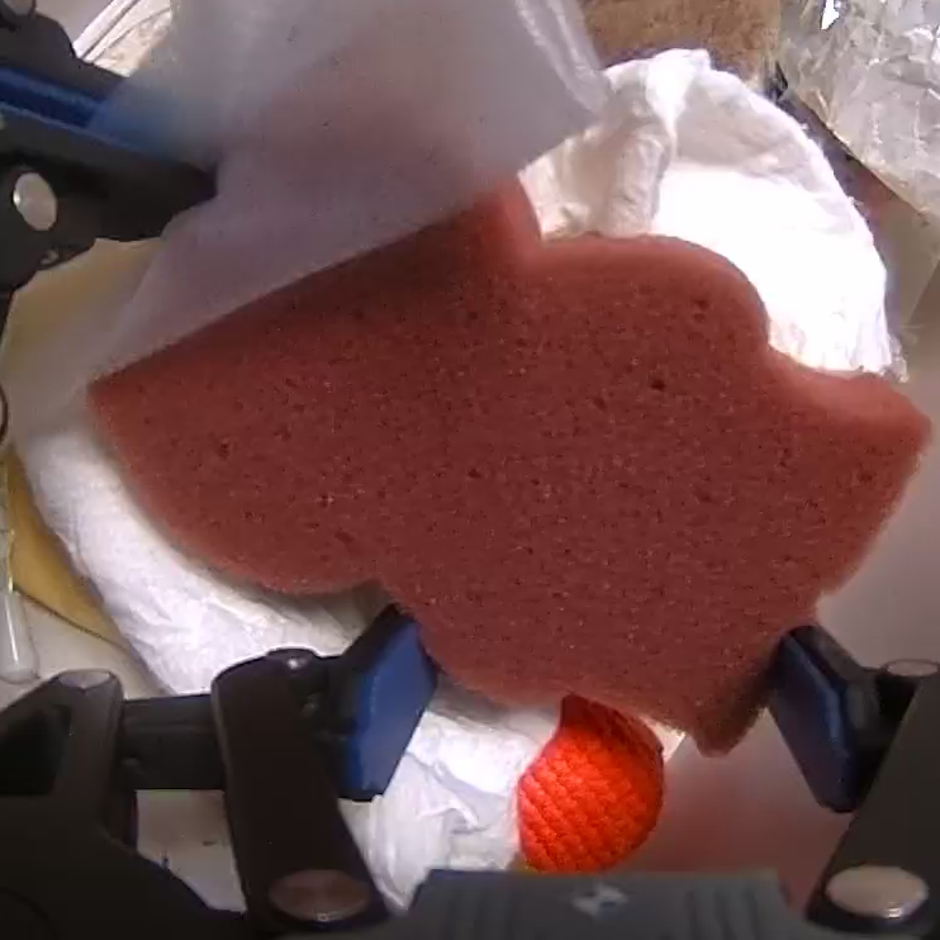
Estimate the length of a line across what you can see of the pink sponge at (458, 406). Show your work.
Physical size ≈ 9.3 cm
Endpoints: (247, 307), (836, 585)
Size in the image = √((836 - 247)² + (585 - 307)²) = 651 px
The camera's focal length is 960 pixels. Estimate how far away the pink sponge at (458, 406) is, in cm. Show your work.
Depth = focal length × physical size / size in the image = 960 × 9.3 / 651 = 13.7 cm
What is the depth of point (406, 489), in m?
0.132
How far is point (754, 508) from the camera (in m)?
0.129
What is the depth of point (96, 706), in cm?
7.8
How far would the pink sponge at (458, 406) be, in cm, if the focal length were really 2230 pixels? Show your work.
Depth = focal length × physical size / size in the image = 2230 × 9.3 / 651 = 31.9 cm
